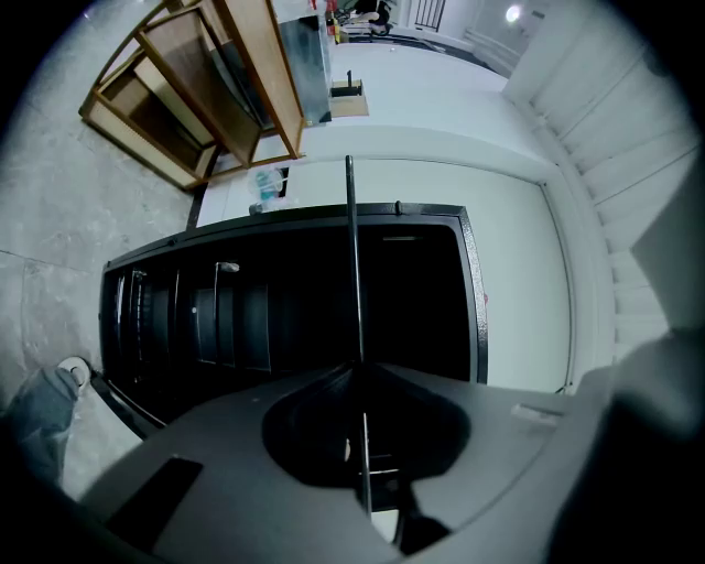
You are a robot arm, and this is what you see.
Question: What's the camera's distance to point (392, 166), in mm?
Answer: 834 millimeters

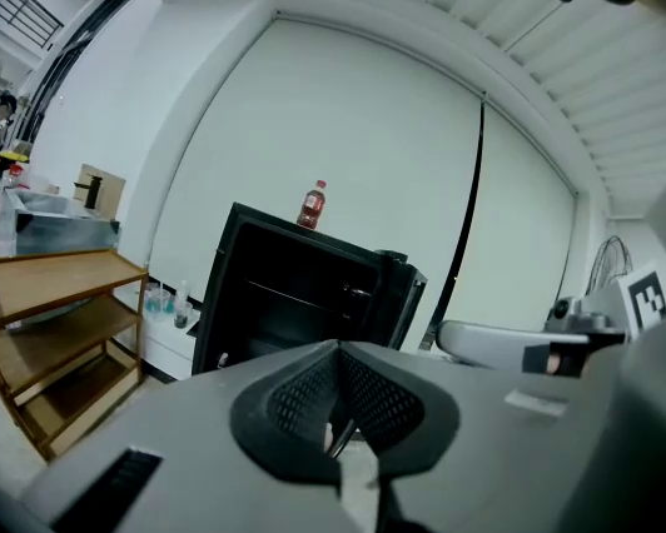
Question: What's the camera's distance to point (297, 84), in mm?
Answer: 791 millimeters

